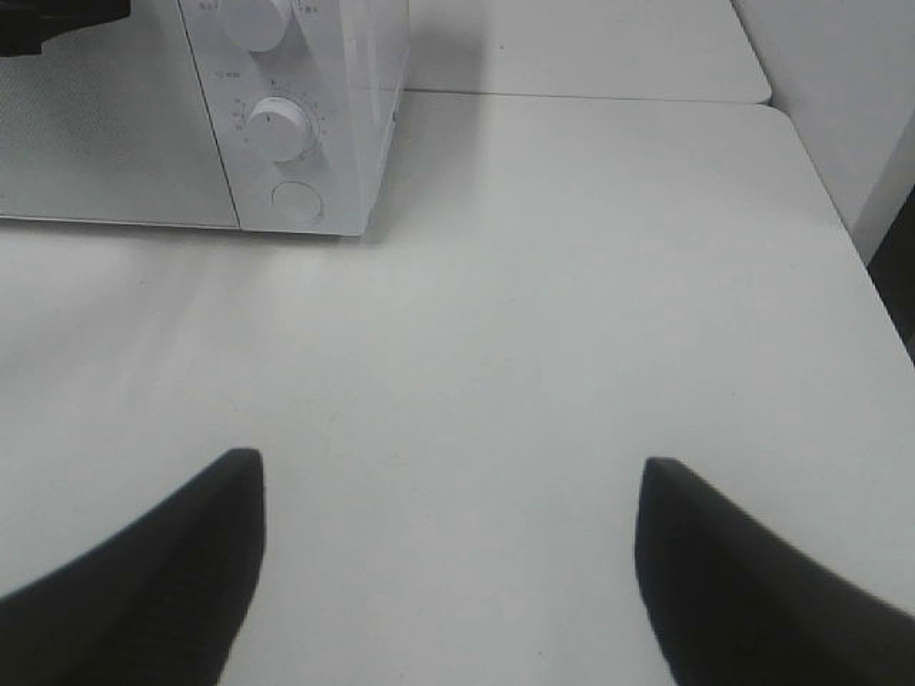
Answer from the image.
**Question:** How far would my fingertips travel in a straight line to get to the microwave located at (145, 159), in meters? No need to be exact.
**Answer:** 0.45

